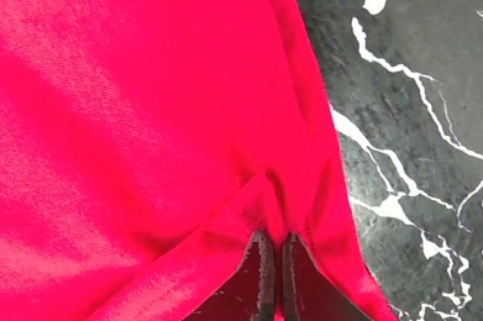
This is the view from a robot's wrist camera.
Report fingertip-to-red cloth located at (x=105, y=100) range. Measure in mm. A rough figure will do.
65 millimeters.

